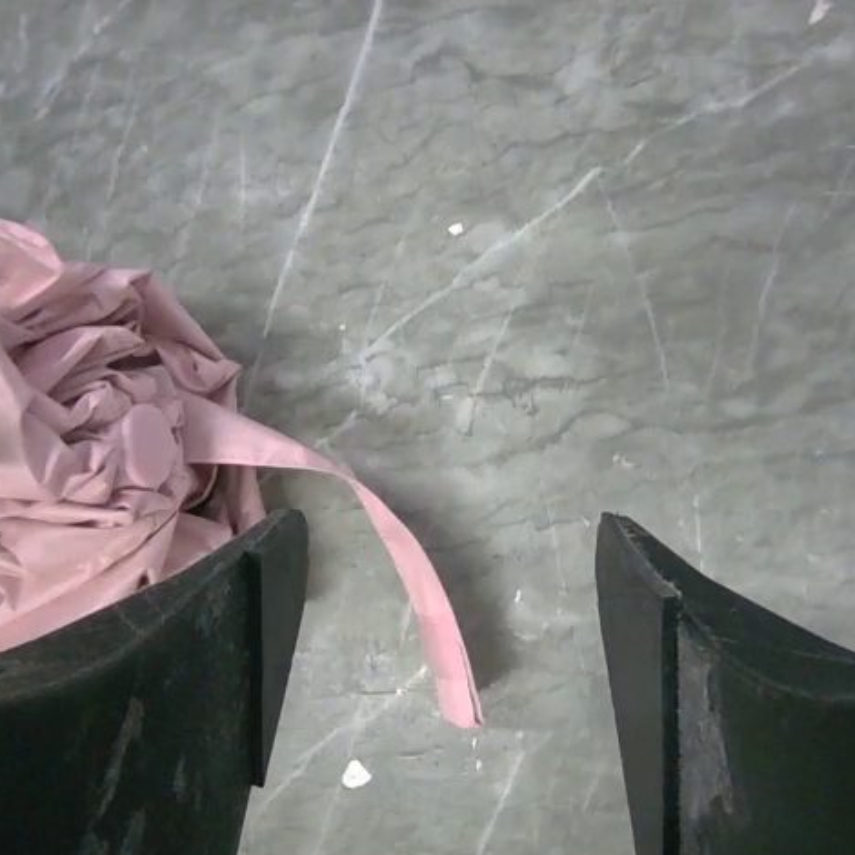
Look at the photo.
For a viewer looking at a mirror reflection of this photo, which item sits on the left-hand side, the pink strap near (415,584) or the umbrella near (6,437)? The pink strap.
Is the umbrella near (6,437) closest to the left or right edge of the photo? Left.
